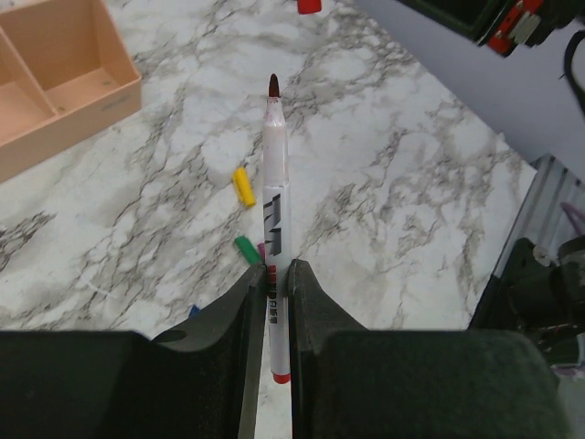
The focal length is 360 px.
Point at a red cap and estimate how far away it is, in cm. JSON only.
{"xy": [281, 379], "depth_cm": 16.0}
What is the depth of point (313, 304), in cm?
9.7
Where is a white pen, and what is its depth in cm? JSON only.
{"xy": [277, 187], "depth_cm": 12.5}
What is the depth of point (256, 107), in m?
0.424
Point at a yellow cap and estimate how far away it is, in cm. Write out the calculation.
Location: (240, 177)
Edge pixels: (237, 169), (250, 207)
Span in the image = √((250 - 237)² + (207 - 169)²) = 40 px
True span ≈ 4.2 cm
Distance from the camera = focal length × true span / span in the image = 360 × 4.2 / 40 = 37.8 cm
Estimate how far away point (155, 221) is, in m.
0.328
